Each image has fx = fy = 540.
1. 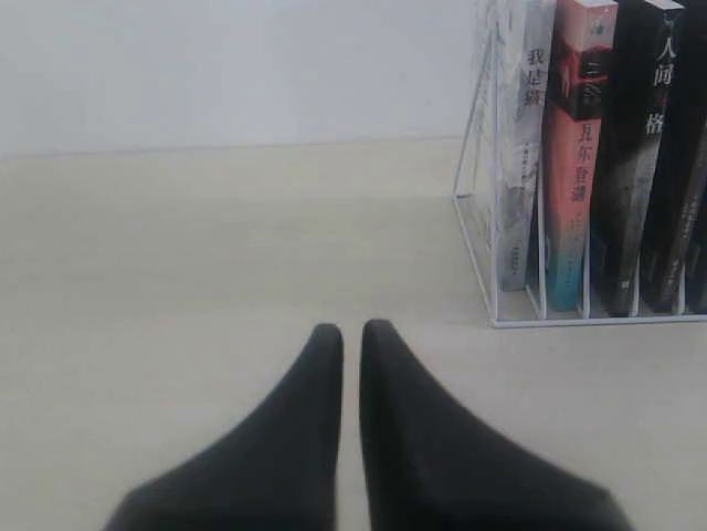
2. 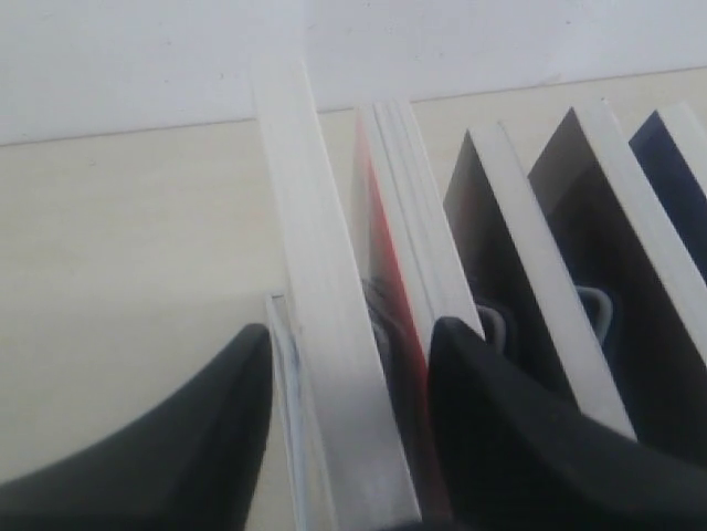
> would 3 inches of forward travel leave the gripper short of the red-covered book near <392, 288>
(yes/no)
No
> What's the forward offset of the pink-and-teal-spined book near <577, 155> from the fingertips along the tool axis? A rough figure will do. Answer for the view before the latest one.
9 inches
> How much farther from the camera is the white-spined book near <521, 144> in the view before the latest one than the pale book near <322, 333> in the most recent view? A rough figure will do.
9 inches
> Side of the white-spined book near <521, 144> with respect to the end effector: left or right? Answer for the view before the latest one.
Right
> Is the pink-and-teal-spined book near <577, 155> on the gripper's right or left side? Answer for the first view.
Right
